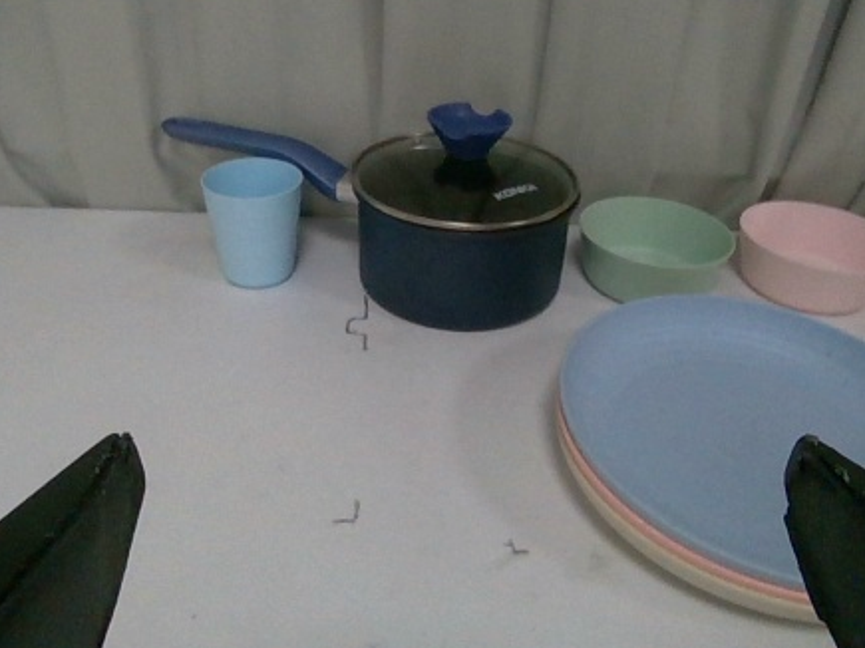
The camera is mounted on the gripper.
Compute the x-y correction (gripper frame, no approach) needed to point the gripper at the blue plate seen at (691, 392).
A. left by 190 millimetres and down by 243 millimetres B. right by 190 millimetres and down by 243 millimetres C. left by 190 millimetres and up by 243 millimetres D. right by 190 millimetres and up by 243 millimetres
B.
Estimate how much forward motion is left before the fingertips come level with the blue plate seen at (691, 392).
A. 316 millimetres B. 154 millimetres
A.
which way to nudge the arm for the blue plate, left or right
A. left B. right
B.
